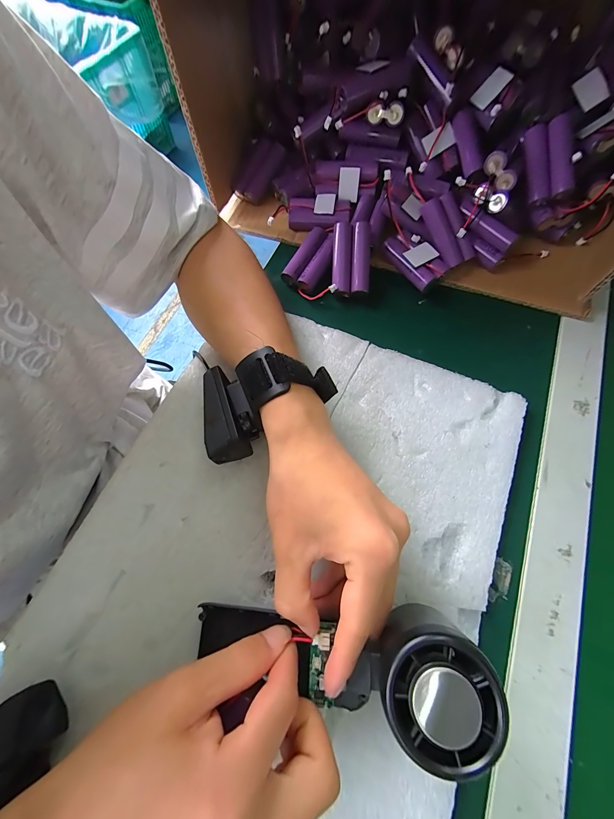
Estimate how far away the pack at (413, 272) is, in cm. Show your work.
Edge pixels: (388, 237), (436, 284)
True size ≈ 6.7 cm
Apparent size = sqrt((436 - 388)^2 + (284 - 237)^2) = 67 px
Focal length ≈ 310 px
Depth = focal length * true size / apparent size = 310 * 6.7 / 67 = 31.0 cm
